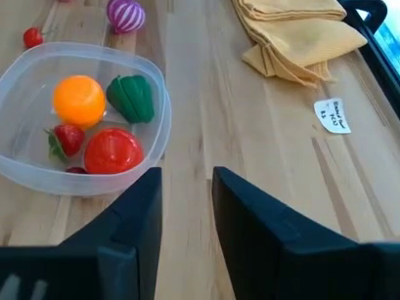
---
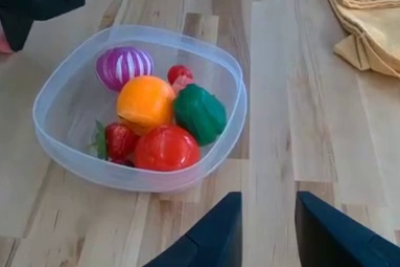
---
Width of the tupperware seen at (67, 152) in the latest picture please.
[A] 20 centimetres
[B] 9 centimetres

[A]

